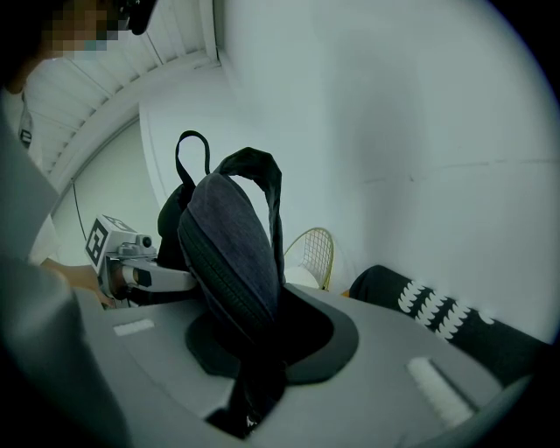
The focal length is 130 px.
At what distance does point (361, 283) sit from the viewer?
43.3 cm

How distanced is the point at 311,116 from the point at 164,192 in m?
1.364

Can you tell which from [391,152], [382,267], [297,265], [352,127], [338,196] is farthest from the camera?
[297,265]

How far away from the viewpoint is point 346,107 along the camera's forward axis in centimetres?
27.6

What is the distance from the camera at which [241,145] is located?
1.043 meters

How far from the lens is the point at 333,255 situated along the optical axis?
0.635m

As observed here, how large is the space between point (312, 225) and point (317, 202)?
16.2cm

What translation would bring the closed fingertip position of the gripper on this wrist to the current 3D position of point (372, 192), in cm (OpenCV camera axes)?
(27.1, -13.8, 22.3)

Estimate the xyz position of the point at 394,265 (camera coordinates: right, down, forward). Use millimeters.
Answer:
(355, 137, 324)

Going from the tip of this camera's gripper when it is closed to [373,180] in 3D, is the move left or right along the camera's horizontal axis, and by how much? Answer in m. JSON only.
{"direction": "right", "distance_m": 0.264}

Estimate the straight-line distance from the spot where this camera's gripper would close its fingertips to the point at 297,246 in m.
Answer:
0.856

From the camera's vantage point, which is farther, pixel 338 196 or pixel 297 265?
pixel 297 265

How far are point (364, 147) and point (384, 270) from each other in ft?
1.257

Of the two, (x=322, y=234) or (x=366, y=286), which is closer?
(x=366, y=286)

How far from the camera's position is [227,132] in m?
1.018

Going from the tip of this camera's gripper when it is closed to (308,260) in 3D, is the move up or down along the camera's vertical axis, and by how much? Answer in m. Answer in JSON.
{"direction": "down", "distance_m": 0.214}

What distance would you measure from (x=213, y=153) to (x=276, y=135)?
2.148ft

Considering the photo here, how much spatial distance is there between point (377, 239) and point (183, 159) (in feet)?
4.901

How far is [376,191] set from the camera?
0.314m

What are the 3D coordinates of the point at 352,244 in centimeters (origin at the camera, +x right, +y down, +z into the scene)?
(29.1, 9.3, 49.1)

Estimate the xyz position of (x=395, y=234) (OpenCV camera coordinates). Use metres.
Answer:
(0.321, 0.037, 0.300)

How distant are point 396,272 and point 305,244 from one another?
58.8 cm

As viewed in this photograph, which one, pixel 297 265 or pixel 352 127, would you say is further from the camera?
pixel 297 265

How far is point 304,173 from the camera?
626 mm

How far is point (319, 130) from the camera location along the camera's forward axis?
413 millimetres

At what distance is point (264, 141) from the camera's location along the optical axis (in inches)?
34.71

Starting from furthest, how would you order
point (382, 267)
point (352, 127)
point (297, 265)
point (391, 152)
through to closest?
point (297, 265) → point (382, 267) → point (352, 127) → point (391, 152)
